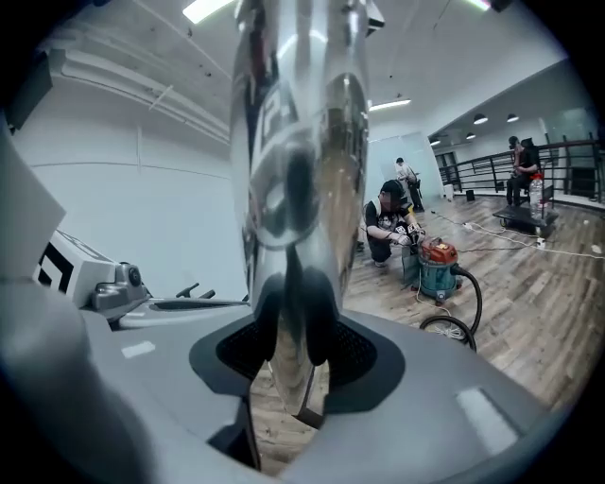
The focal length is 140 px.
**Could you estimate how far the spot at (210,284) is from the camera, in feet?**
The depth of the spot at (210,284) is 5.3 ft.

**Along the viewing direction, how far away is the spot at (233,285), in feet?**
The estimated depth of the spot at (233,285) from the camera is 6.5 ft.

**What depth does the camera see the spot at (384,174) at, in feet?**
The spot at (384,174) has a depth from the camera of 13.1 ft.

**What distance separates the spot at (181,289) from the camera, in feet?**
In this image, the depth of the spot at (181,289) is roughly 4.0 ft.

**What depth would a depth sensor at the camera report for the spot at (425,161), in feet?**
The spot at (425,161) sits 11.8 ft from the camera.

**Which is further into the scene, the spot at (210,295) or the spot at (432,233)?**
Of the spot at (210,295) and the spot at (432,233), the more distant from the viewpoint is the spot at (432,233).

